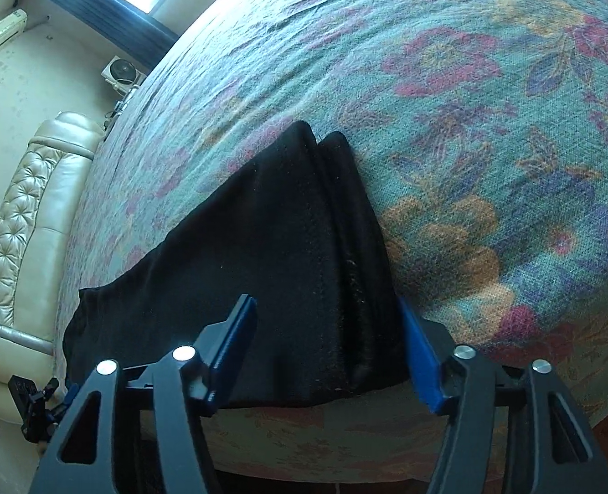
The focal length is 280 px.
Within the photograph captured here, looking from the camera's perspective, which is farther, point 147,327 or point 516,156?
point 147,327

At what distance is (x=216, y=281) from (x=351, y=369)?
0.335 feet

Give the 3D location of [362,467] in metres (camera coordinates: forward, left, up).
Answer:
(0.122, -0.030, -0.128)

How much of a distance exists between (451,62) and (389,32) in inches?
2.93

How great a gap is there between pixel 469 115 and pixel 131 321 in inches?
13.11

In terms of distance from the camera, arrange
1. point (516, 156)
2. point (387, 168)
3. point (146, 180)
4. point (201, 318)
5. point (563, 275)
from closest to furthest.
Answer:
1. point (563, 275)
2. point (516, 156)
3. point (387, 168)
4. point (201, 318)
5. point (146, 180)

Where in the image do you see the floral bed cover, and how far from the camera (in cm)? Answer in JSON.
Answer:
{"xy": [506, 137], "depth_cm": 9.9}

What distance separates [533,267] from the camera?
8.3cm

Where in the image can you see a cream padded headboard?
(23, 224)

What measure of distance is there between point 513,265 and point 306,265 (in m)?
0.090

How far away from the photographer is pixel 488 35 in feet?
0.369

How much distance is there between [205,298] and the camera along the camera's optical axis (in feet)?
0.571

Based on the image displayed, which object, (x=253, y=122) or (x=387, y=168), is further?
(x=253, y=122)

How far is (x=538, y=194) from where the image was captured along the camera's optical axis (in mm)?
86

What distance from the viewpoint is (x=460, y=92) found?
119 millimetres

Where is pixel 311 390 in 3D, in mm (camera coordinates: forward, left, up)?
(110, -2, -62)

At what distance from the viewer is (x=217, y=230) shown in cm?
17.5

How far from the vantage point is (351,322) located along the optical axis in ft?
0.357

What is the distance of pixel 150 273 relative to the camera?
0.232m
